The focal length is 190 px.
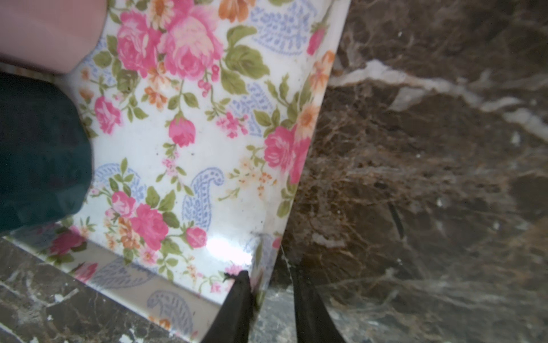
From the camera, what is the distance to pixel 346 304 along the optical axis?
9.4 centimetres

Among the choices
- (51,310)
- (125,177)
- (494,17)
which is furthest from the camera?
(51,310)

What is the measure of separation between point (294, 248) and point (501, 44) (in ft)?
0.368

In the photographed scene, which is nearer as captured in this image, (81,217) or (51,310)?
(81,217)

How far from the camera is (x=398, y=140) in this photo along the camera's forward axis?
8.1 cm

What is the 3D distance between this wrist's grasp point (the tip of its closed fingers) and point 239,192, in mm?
43

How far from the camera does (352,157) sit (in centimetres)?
8.5

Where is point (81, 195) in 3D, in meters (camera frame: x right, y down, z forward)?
(-0.119, 0.015, 0.118)

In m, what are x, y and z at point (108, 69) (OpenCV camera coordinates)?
(-0.093, -0.052, 0.107)

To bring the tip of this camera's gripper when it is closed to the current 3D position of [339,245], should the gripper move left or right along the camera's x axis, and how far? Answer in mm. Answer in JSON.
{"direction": "right", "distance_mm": 32}

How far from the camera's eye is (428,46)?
0.245ft

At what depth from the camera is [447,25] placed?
0.073 m

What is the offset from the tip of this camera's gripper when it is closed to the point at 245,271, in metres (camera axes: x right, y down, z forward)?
(-0.012, -0.006, -0.005)

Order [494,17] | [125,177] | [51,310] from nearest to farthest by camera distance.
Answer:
1. [494,17]
2. [125,177]
3. [51,310]

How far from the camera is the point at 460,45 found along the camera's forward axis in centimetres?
7.3

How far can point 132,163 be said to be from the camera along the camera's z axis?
11.2 centimetres

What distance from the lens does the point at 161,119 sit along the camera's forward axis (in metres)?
0.104

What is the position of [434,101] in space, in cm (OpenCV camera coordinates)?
(6.4, -2.6, 7.7)

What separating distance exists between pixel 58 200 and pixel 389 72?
0.179 m

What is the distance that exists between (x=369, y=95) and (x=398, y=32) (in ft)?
0.080

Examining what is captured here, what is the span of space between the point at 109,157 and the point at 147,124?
0.111ft

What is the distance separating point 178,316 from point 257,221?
6.6cm

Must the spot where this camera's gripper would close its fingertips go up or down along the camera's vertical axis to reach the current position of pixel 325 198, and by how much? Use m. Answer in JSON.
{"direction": "up", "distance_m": 0.038}

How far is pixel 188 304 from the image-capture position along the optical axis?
0.353 feet

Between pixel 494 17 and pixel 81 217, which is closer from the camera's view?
pixel 494 17

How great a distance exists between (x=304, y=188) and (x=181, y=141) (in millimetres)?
69
